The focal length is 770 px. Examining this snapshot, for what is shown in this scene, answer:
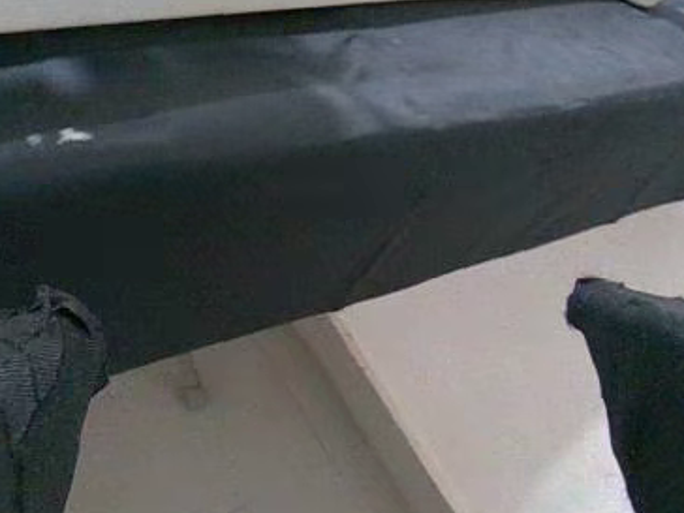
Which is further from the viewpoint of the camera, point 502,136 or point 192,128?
point 502,136

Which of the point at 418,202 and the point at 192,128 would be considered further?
the point at 418,202

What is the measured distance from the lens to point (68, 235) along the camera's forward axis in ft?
0.712

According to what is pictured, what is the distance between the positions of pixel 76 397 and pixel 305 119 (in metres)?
0.196

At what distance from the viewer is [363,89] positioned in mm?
302

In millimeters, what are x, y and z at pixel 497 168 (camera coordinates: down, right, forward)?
(-43, 75, 372)

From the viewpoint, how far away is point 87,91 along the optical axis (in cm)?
22.1

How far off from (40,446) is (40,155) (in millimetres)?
145

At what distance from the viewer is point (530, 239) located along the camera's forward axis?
0.472 meters

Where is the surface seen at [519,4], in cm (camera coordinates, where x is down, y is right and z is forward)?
(-14.6, 10.3, 44.4)

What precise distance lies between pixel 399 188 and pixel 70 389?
25.0 centimetres

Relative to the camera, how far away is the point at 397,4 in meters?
0.368

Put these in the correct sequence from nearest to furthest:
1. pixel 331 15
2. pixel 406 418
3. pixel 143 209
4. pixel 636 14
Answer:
pixel 143 209 < pixel 331 15 < pixel 636 14 < pixel 406 418

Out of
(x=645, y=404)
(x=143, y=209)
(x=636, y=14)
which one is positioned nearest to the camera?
(x=645, y=404)

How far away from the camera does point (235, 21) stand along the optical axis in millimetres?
289

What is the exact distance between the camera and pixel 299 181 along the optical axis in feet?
0.900

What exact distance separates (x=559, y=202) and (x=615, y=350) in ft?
1.234

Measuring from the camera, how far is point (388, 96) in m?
0.308

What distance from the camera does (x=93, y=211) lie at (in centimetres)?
21.8

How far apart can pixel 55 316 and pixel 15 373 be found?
12 mm

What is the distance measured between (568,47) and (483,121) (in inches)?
5.06

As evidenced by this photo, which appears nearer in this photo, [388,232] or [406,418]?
[388,232]

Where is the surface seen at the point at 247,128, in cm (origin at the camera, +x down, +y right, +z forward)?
(-4.3, -3.2, 25.2)
